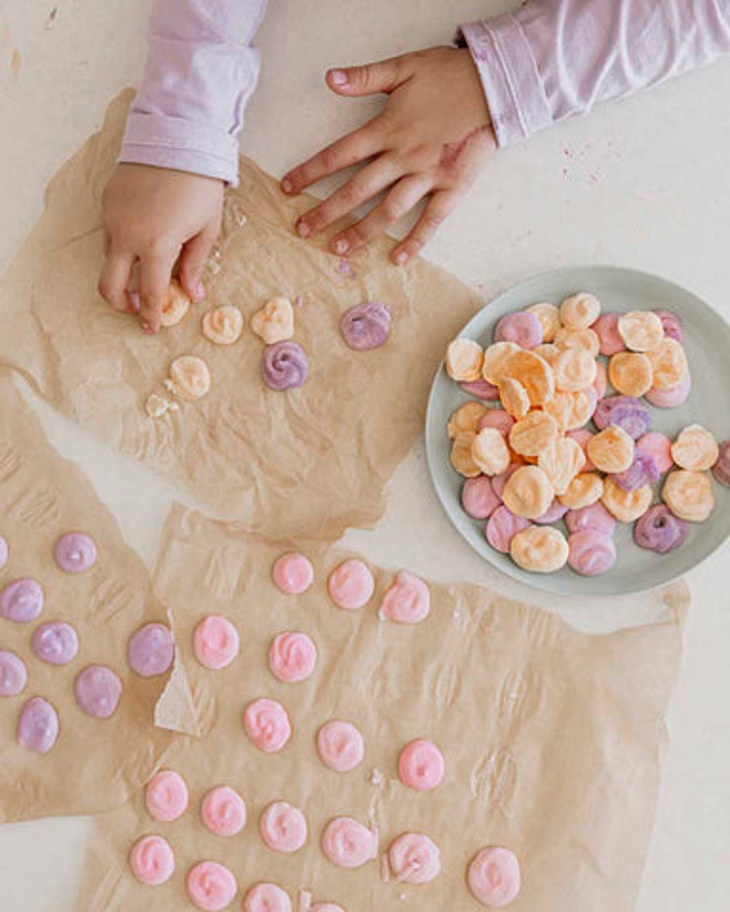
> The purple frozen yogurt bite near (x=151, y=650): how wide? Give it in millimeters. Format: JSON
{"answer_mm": 26}
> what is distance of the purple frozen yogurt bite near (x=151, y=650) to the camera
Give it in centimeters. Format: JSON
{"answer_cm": 98.8}
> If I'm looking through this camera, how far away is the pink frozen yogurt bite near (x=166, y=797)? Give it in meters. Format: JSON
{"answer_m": 0.984}
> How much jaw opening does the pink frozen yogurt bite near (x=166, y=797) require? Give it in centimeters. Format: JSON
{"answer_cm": 3.0}
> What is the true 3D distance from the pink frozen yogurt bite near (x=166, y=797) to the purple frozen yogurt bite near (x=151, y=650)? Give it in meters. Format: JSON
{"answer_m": 0.085}
